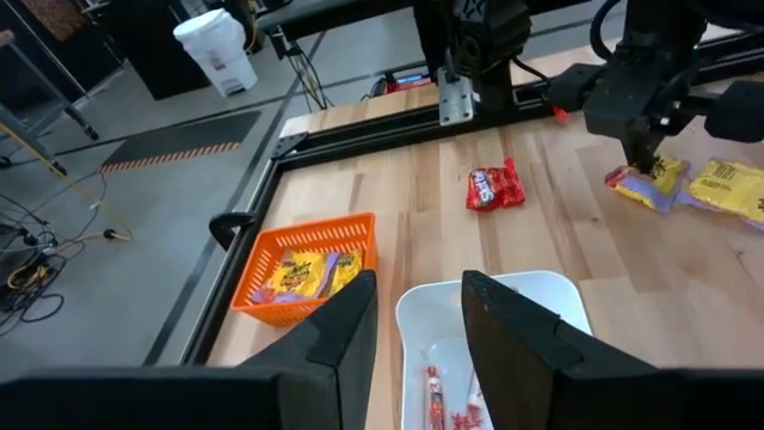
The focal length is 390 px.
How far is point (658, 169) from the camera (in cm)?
41.0
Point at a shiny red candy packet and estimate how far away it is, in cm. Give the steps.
Pixel: (494, 185)
Opposite edges: (466, 197), (520, 179)
Apparent size = √((520 - 466)² + (197 - 179)²) = 57 px
Actual size ≈ 6.8 cm
Depth = focal length × actual size / apparent size = 390 × 6.8 / 57 = 46.5 cm
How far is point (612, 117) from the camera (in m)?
0.321
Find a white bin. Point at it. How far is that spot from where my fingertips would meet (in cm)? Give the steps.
Where the fingertips would meet: at (421, 286), depth ≈ 11.0 cm
White bin: at (210, 35), depth ≈ 311.5 cm
Forward = object depth - fingertip depth = 311.5 - 11.0 = 300.5 cm
Right of the fingertips ≈ -142.9 cm
Down from the fingertips ≈ -150.8 cm
Total distance = √(forward² + right² + down²) = √(300.5² + (-142.9)² + (-150.8)²) = 365.3 cm
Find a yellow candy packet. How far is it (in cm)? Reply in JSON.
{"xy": [725, 190], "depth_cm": 37.3}
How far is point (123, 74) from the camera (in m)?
5.045
